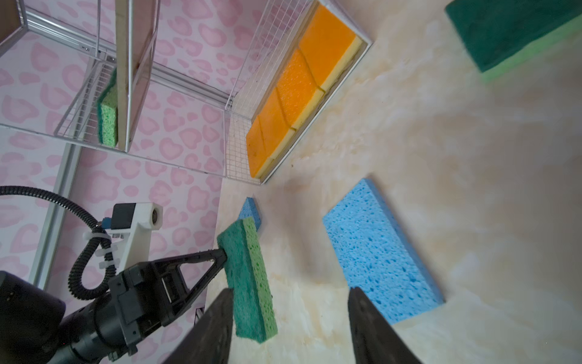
[request] Would lining up on the light blue sponge near 377,246 mean heading right? Answer yes or no.
[reply] yes
[request] What forward advance puts the fingertips level with the light blue sponge near 377,246?
[reply] Close to 85 mm.
